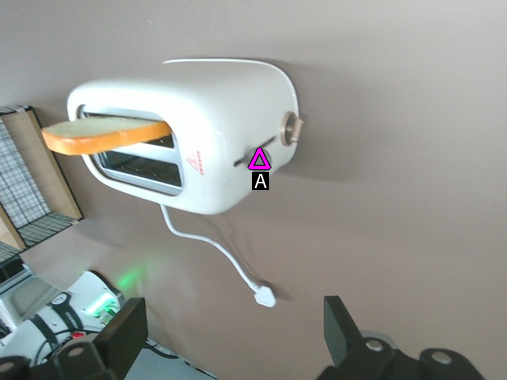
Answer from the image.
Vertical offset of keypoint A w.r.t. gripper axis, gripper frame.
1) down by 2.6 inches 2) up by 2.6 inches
2)
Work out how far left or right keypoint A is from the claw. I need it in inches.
Right by 0.4 inches
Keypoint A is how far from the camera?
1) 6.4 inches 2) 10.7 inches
2)
